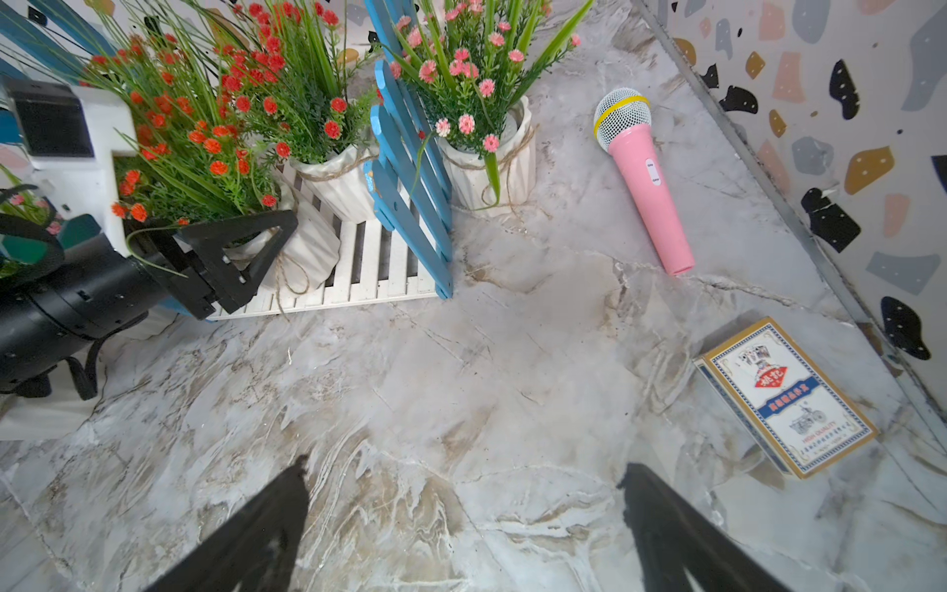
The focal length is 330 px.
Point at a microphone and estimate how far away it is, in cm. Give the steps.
Pixel: (623, 114)
Edges: (613, 91), (664, 267)
Size in pixels = √((664 − 613)² + (267 − 91)²) = 183 px
Physical size ≈ 16.0 cm
Depth = focal length × physical size / size in pixels = 330 × 16.0 / 183 = 28.9 cm
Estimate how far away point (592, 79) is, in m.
0.385
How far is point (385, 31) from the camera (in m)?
0.217
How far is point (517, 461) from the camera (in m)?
0.270
